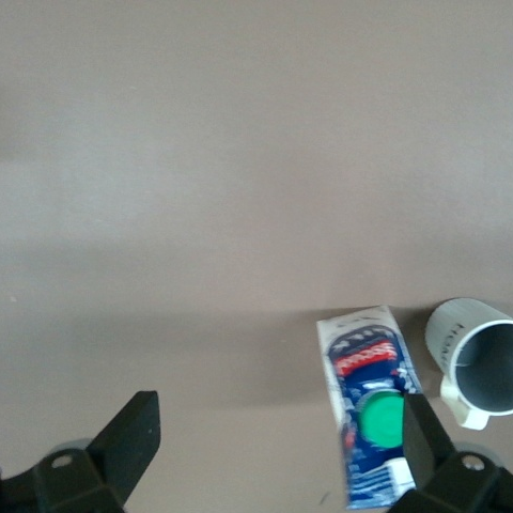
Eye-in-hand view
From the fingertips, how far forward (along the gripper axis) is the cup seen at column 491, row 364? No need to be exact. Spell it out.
Two hundred forty-two millimetres.
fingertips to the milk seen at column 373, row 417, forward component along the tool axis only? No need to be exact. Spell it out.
Seventy-seven millimetres.
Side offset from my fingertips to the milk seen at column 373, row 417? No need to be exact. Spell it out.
Right by fifty millimetres.
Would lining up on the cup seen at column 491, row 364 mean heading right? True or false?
True.
